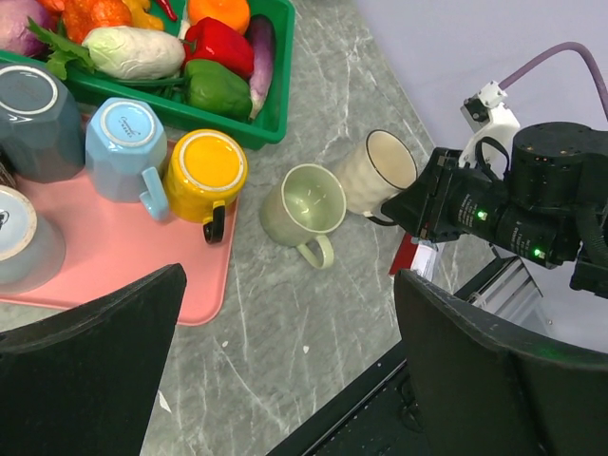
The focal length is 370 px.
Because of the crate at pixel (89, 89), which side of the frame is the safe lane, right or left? right
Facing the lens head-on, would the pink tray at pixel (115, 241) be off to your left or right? right
